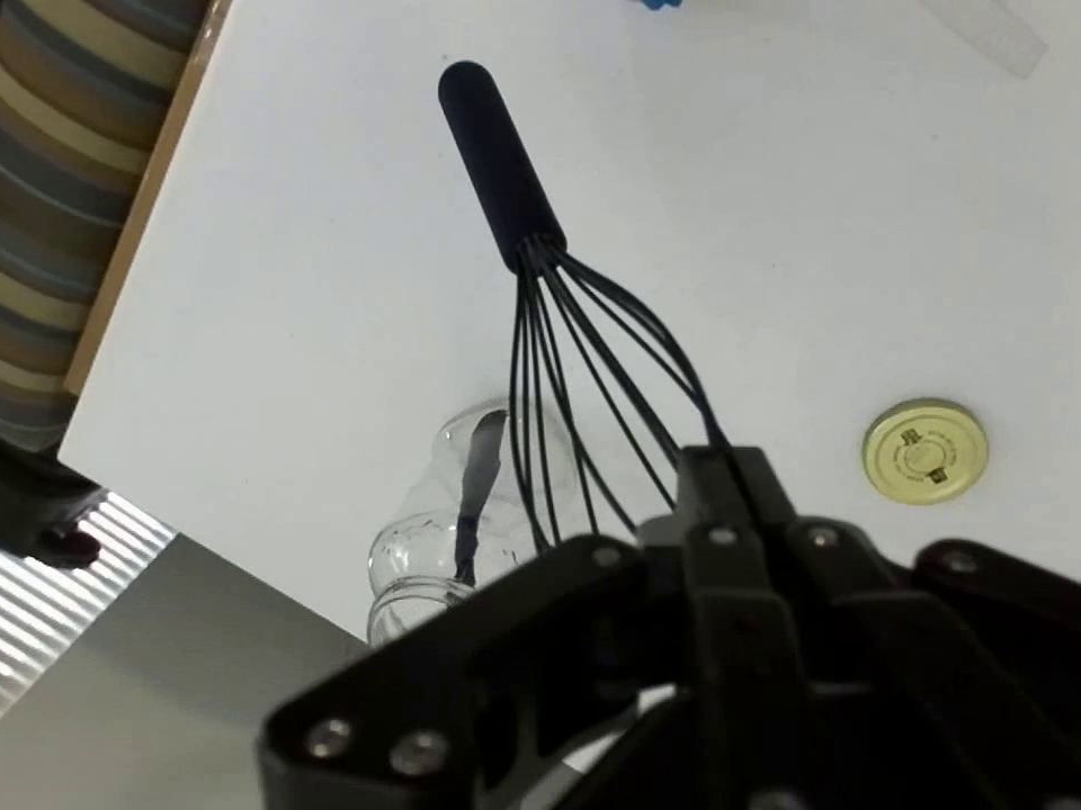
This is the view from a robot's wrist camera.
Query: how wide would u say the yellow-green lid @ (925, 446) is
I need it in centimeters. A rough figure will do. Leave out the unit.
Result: 7
